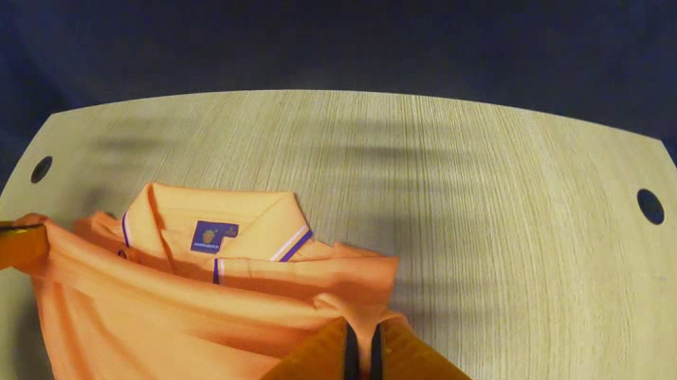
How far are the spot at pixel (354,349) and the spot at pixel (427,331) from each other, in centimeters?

9.5 centimetres.

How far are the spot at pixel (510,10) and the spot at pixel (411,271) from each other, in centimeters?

26.1 centimetres.

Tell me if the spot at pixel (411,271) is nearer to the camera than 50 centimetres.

Yes.

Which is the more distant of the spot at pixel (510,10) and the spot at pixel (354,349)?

The spot at pixel (510,10).

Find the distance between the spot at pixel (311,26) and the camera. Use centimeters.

24.6 centimetres.

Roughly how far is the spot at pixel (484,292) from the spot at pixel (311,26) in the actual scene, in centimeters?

29.8 centimetres.

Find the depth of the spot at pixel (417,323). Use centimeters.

18.5 centimetres.

